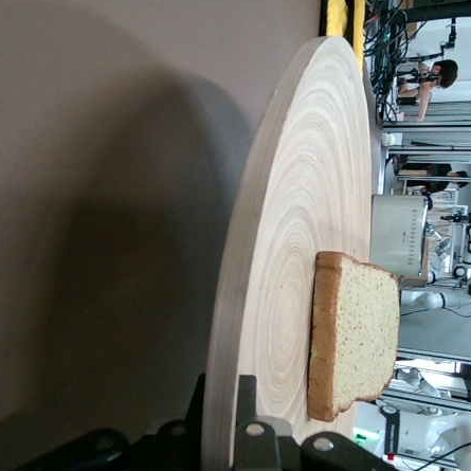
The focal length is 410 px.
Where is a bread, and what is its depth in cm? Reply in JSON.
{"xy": [355, 333], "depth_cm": 29.9}
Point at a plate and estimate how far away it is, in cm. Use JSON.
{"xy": [301, 198], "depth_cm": 23.0}
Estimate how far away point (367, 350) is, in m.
0.32
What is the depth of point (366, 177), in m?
0.32
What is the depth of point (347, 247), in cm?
33.0
